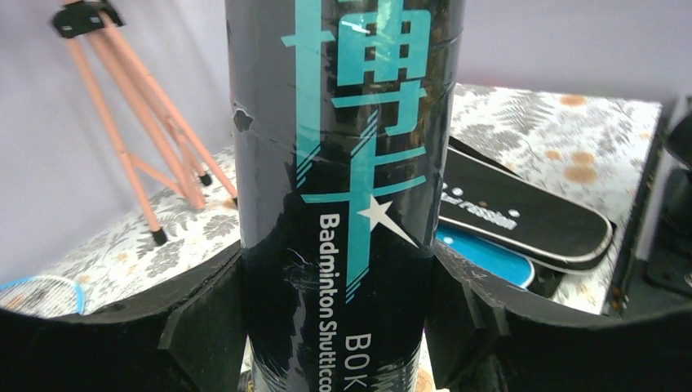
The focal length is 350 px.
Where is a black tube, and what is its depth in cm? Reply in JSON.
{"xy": [344, 63], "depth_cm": 7.5}
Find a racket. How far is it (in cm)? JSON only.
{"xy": [42, 296], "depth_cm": 51.7}
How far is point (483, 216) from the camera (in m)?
0.419
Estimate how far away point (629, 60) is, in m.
0.577
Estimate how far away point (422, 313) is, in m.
0.110
